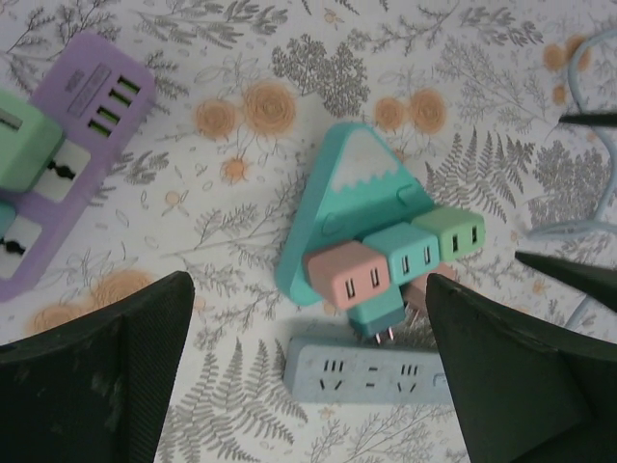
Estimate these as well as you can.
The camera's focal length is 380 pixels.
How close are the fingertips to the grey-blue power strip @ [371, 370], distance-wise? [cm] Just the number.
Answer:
18.1
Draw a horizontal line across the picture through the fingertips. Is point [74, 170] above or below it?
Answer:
above
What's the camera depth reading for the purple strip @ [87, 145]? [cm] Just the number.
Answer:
21.7
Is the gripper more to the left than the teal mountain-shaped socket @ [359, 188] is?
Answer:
yes
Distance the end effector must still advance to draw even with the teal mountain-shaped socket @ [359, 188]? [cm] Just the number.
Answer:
11.4
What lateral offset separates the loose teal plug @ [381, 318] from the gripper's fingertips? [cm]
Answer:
right: 5.9
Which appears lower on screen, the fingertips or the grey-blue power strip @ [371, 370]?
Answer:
the grey-blue power strip @ [371, 370]
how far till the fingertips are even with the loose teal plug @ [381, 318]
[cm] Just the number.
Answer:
6.0
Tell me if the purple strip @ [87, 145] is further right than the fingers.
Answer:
no
